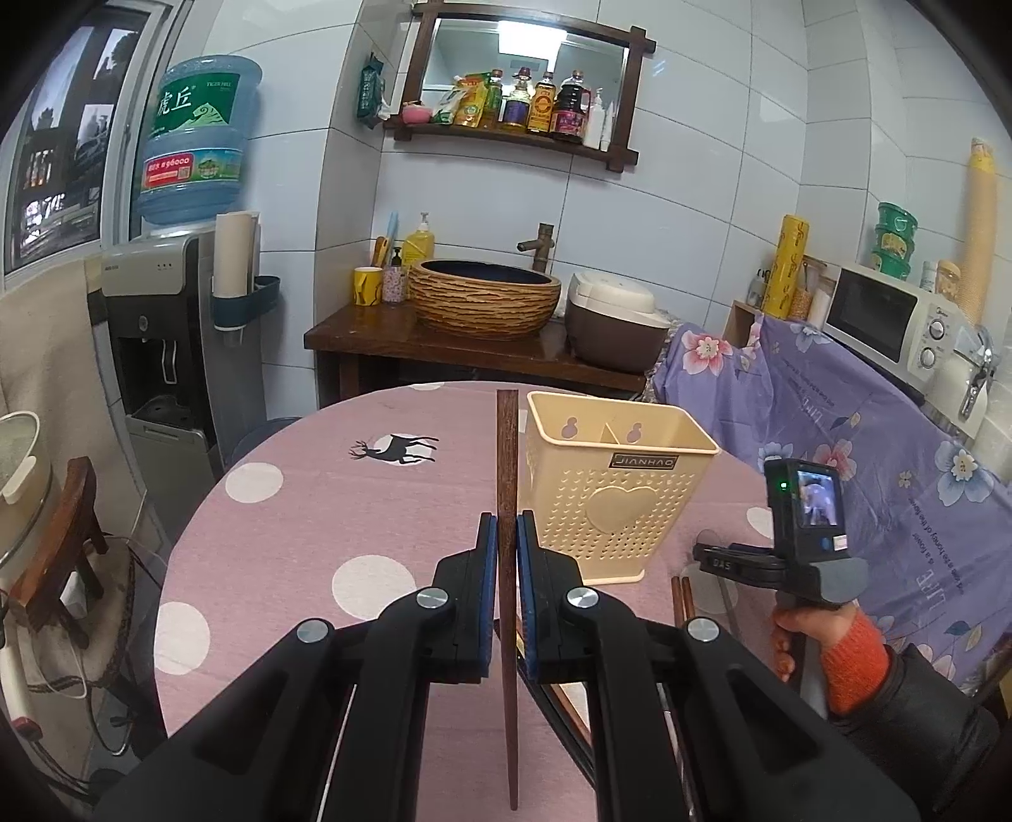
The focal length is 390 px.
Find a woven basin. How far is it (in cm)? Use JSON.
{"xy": [490, 301], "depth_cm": 79.5}
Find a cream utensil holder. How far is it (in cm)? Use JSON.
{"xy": [613, 469], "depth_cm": 25.4}
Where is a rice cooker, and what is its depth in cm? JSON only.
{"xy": [617, 329], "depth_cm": 76.9}
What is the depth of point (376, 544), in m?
0.33
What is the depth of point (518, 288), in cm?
79.3
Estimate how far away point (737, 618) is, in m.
0.29
